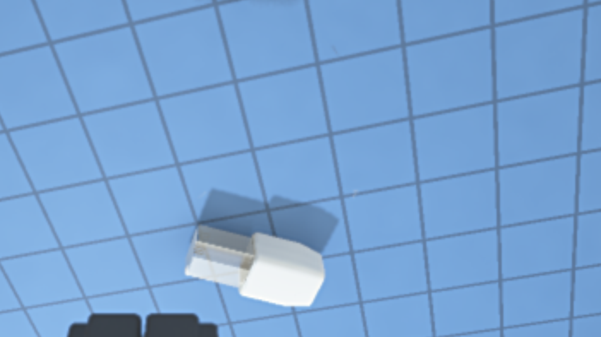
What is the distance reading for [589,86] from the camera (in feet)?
0.504

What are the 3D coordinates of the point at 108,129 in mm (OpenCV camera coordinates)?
(-46, -9, 147)

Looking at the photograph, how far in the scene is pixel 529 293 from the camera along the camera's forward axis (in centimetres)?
18.9

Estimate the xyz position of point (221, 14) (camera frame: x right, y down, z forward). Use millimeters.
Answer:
(-17, -33, 134)

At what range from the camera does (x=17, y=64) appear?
135 millimetres

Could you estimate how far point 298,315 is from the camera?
18.7cm

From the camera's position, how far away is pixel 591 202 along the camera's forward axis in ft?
0.567

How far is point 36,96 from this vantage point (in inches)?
5.50

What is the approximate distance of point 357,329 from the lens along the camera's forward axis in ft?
0.629

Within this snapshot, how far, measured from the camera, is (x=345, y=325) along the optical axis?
0.625 feet
